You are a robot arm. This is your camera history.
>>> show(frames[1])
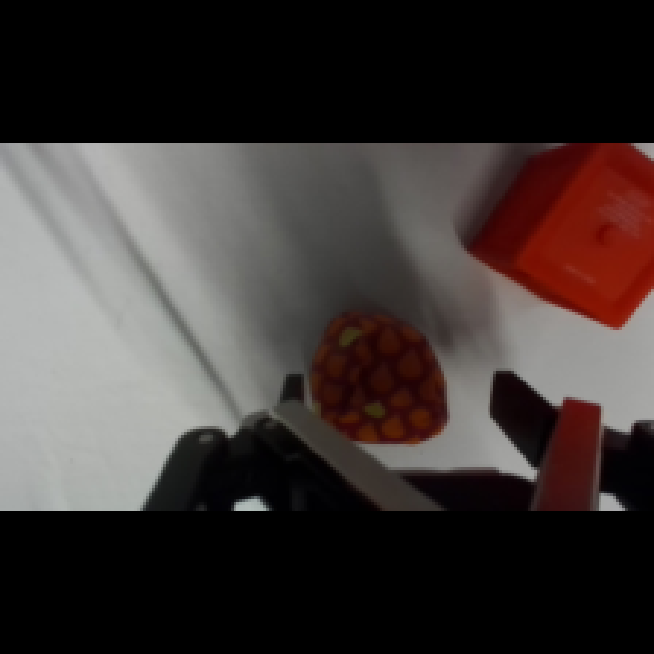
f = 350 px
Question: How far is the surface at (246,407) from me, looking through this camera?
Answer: around 0.213 m

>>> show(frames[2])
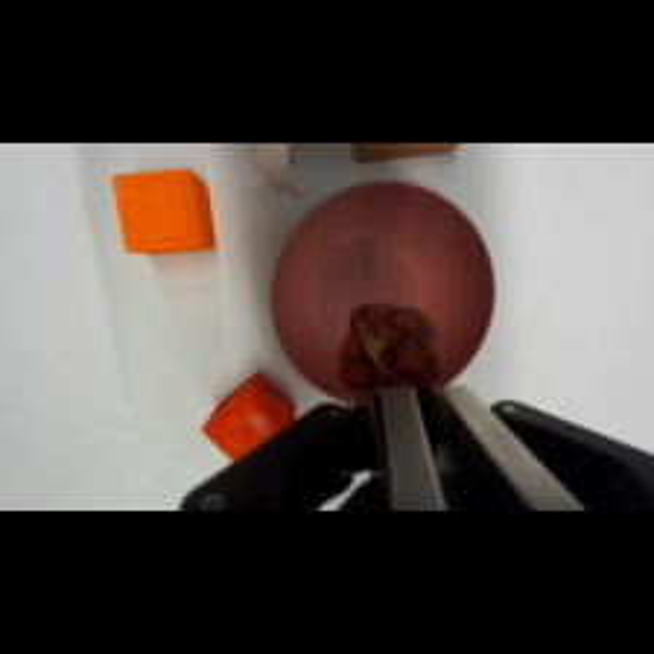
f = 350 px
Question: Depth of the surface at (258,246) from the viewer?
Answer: around 0.317 m

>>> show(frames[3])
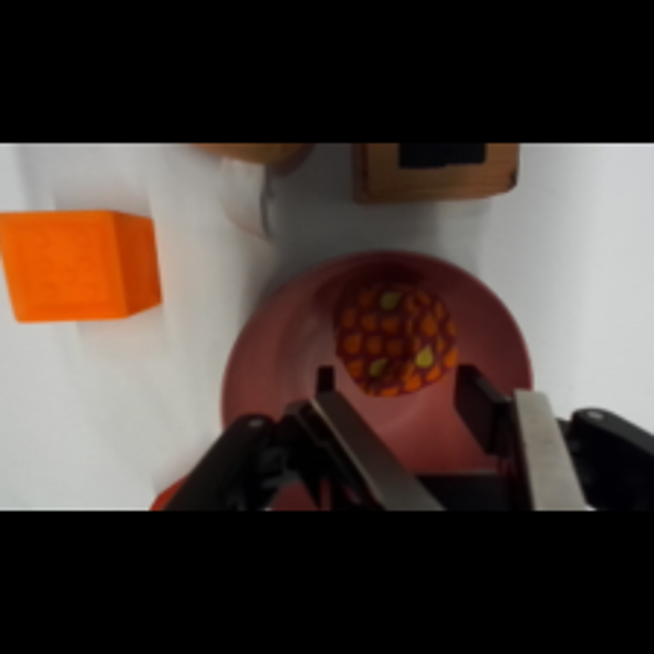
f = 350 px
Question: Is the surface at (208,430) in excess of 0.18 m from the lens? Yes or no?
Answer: yes

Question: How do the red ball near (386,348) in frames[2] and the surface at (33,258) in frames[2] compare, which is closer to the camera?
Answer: the red ball near (386,348) in frames[2]

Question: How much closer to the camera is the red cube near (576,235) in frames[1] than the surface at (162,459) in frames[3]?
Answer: 0.116 m

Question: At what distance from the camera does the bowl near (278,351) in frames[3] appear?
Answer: around 0.225 m

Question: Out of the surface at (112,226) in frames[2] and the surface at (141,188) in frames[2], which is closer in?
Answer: the surface at (141,188) in frames[2]

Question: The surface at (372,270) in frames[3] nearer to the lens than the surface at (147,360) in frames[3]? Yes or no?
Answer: yes

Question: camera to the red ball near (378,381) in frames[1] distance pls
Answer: around 0.160 m

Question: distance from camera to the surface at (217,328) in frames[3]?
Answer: around 0.238 m

